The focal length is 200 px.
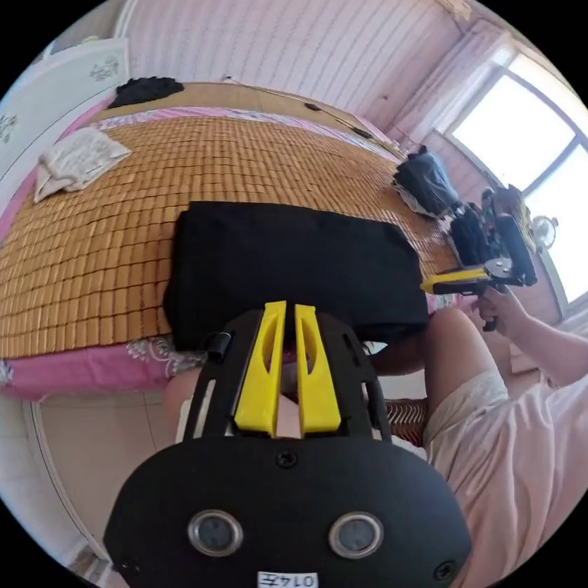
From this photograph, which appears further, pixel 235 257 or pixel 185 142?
pixel 185 142

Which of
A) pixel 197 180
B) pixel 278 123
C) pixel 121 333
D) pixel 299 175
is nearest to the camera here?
pixel 121 333

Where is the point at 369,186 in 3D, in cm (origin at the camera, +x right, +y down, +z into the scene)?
(32.7, -46.8, 75.6)

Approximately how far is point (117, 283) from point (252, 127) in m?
0.858

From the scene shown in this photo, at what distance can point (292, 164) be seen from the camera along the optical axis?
24.79 inches

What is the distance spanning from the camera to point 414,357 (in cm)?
63.0

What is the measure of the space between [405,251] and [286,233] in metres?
0.403

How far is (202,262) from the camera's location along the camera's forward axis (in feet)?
1.026

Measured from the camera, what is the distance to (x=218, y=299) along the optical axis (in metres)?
0.299

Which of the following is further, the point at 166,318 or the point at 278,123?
the point at 278,123

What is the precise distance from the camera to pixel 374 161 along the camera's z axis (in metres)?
0.966

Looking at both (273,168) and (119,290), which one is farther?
(273,168)

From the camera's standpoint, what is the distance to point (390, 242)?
1.826 ft

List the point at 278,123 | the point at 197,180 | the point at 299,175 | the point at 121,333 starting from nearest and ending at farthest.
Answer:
the point at 121,333
the point at 197,180
the point at 299,175
the point at 278,123

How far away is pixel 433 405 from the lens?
38.6 cm

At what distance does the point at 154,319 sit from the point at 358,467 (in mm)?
339

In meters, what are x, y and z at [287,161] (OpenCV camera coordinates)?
(-0.024, -0.475, 0.627)

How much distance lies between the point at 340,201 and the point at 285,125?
639mm

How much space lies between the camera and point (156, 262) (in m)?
0.316

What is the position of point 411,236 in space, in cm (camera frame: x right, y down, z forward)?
(45.3, -22.6, 67.5)

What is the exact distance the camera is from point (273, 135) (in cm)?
71.5

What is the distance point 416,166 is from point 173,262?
1012mm

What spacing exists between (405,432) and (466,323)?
0.412m
